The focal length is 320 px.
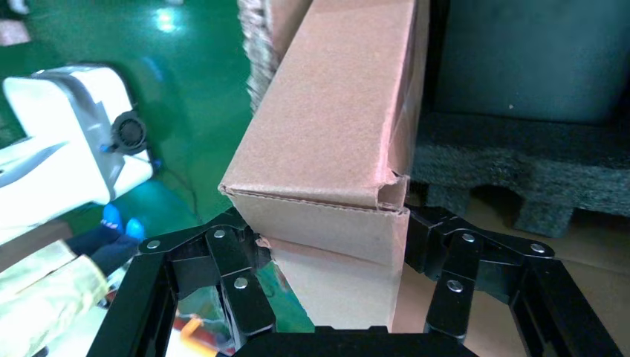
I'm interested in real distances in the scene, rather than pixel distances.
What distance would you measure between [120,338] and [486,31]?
1.220 feet

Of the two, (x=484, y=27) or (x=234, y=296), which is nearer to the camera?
(x=234, y=296)

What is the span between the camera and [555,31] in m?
0.29

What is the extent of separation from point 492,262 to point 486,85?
29.1cm

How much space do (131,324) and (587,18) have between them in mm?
391

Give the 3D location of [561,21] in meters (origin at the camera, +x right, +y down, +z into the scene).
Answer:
(0.221, -0.145, 0.288)

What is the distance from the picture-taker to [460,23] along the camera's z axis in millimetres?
322

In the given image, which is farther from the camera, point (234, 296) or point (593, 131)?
point (593, 131)

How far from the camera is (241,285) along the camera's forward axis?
93 mm

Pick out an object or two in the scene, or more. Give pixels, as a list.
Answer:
- small box (327, 126)
- dark grey foam block (520, 168)

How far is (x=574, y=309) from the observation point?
0.09 meters

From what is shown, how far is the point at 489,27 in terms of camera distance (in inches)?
12.35

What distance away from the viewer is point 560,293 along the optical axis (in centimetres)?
9.2

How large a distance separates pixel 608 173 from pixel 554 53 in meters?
0.12

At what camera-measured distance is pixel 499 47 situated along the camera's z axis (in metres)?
0.32

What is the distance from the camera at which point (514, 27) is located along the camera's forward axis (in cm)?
30.5

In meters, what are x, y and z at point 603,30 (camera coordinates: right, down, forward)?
(0.251, -0.132, 0.280)
